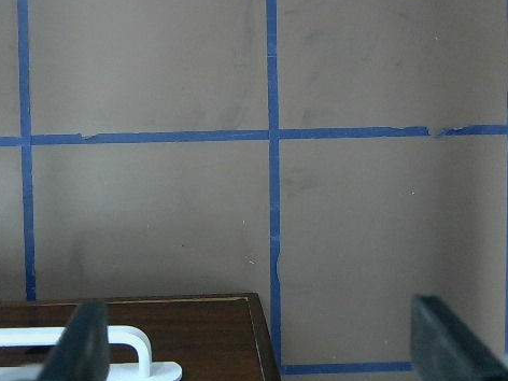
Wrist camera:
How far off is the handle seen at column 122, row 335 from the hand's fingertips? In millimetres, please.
Around 205 mm.

